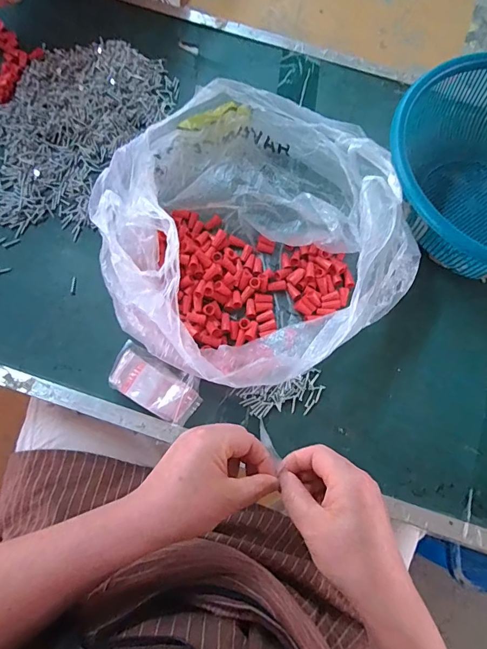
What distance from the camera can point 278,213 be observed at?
475 mm

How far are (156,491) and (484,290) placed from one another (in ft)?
1.510

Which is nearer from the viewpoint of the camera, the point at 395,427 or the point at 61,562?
the point at 61,562

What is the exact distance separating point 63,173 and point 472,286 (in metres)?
0.547

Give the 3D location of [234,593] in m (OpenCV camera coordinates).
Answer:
(-0.007, 0.209, 0.313)

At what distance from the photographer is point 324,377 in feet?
1.523

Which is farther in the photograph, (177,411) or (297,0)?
(297,0)

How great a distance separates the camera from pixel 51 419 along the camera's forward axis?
0.477m

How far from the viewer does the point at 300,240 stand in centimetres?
48.9

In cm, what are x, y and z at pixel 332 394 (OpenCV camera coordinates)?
(10.2, 8.0, 45.9)

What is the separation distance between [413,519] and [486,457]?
0.108 m

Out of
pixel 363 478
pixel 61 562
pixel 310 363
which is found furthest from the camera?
pixel 310 363

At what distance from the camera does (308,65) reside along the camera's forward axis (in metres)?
0.606

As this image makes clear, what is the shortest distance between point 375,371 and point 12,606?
39.1 cm

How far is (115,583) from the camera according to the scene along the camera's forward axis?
0.339m

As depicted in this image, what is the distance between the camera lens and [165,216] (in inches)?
15.81

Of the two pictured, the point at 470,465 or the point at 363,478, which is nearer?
the point at 363,478

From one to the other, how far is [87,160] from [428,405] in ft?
1.738

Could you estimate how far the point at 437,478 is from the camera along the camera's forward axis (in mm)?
444

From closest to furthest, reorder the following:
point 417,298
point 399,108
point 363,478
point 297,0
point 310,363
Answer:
point 363,478 → point 310,363 → point 399,108 → point 417,298 → point 297,0

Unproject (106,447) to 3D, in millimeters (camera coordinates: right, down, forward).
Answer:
(-160, 143, 470)

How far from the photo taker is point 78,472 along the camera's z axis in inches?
17.66

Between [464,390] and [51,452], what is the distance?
1.578 ft
